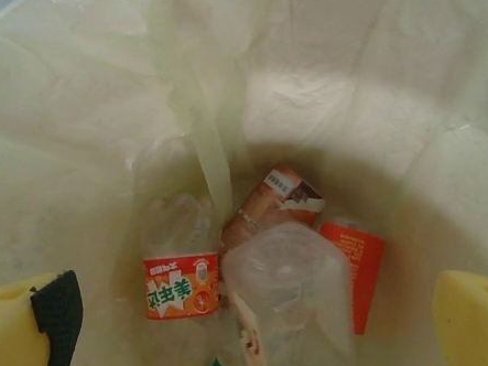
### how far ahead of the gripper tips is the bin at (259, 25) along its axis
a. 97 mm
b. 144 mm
b

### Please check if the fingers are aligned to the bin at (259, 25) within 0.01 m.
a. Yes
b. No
b

